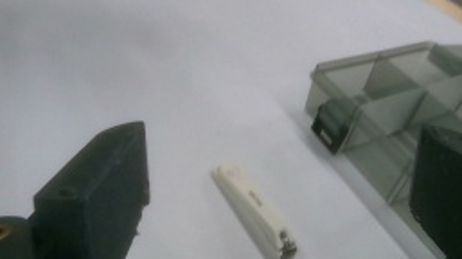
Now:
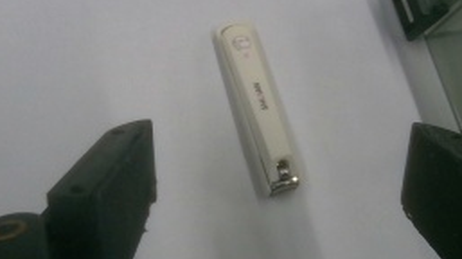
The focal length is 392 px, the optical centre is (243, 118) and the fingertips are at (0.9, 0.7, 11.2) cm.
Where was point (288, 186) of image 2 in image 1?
[290, 251]
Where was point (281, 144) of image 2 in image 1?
[279, 220]
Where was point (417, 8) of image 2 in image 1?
[331, 133]
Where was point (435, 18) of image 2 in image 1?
[343, 136]
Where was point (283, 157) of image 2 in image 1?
[282, 229]
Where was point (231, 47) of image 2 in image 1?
[227, 176]
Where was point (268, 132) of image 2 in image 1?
[267, 216]
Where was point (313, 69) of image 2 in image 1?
[281, 182]
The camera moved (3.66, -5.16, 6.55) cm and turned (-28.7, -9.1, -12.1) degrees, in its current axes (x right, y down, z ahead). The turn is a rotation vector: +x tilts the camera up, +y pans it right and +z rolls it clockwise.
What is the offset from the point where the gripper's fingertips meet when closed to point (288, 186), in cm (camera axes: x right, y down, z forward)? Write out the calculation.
In image 1: (290, 251)
Lens distortion: small
Corrected for the turn = (290, 251) rotated by (28.7, 9.1, 12.1) degrees = (344, 65)
Parallax in y = 65 - 186 = -121 px
Pixels from centre = 65 - 118 = -53 px
Depth = (focal length · move down - pixels from centre · move ahead) / parallax = (392 · (-5.16) - (-53) · 6.55) / (-121) = (-2022.72 - (-347.15)) / (-121) = -1675.57 / (-121) = 13.8 cm
Right of the camera = (x - centre x) · depth / focal length = (288 - 243) · 13.8 / 392 = 1.6 cm
Down from the camera = (y - centre y) · depth / focal length = (186 - 118) · 13.8 / 392 = 2.4 cm
Offset = (right, down, depth) - fingertips = (1.6, 2.4, 13.8) - (0.9, 0.7, 11.2) = (0.7, 1.7, 2.6) cm
Between the fingers? no
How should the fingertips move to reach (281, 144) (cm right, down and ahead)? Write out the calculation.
In image 1: (279, 220)
Lens distortion: small
Corrected for the turn = (279, 220) rotated by (28.7, 9.1, 12.1) degrees = (342, 33)
Parallax in y = 33 - 144 = -111 px
Pixels from centre = 33 - 118 = -85 px
Depth = (focal length · move down - pixels from centre · move ahead) / parallax = (392 · (-5.16) - (-85) · 6.55) / (-111) = (-2022.72 - (-556.75)) / (-111) = -1465.97 / (-111) = 13.2 cm
Right of the camera = (x - centre x) · depth / focal length = (281 - 243) · 13.2 / 392 = 1.3 cm
Down from the camera = (y - centre y) · depth / focal length = (144 - 118) · 13.2 / 392 = 0.9 cm
Offset = (right, down, depth) - fingertips = (1.3, 0.9, 13.2) - (0.9, 0.7, 11.2) = (0.4, 0.2, 2.0) cm
Between the fingers? no
